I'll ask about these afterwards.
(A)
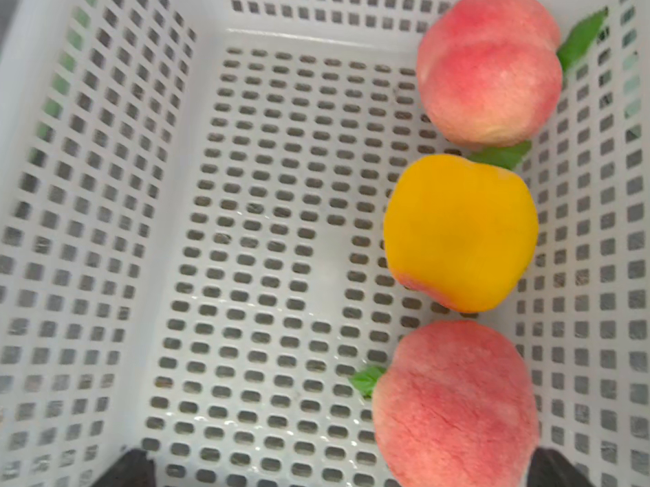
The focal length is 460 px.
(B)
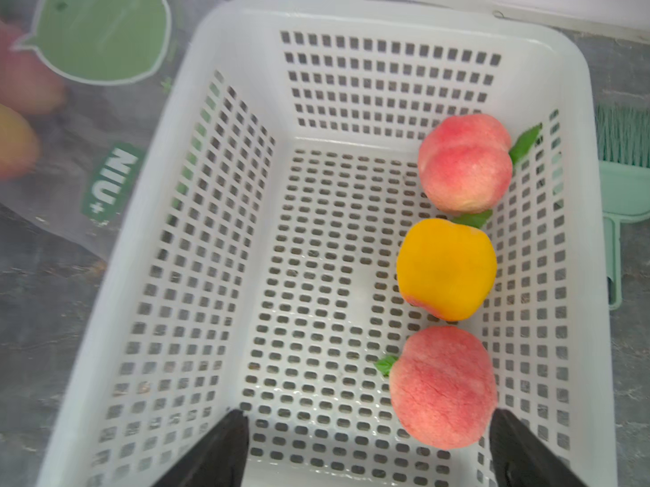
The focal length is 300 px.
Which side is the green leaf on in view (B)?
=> Right.
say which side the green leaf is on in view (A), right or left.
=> Right.
